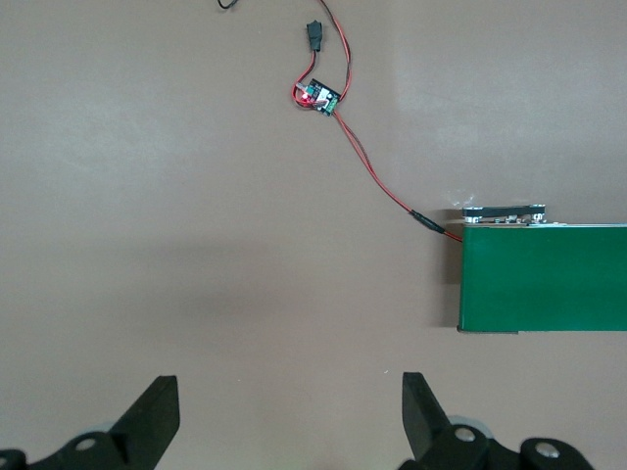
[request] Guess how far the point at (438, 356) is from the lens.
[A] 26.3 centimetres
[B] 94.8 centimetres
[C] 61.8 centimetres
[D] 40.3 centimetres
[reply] C
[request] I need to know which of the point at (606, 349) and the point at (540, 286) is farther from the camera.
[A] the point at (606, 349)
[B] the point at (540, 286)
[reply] A
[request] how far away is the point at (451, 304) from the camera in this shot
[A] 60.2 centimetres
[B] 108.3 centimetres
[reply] A
